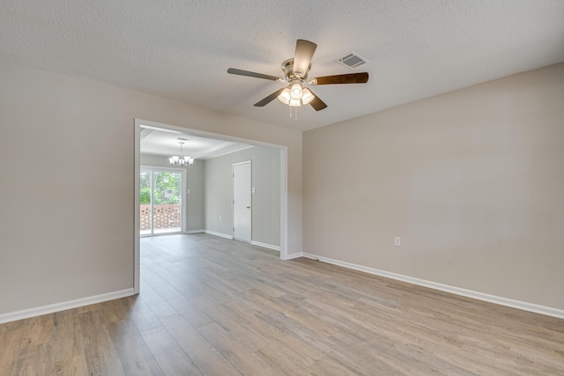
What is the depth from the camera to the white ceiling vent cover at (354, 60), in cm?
239.8
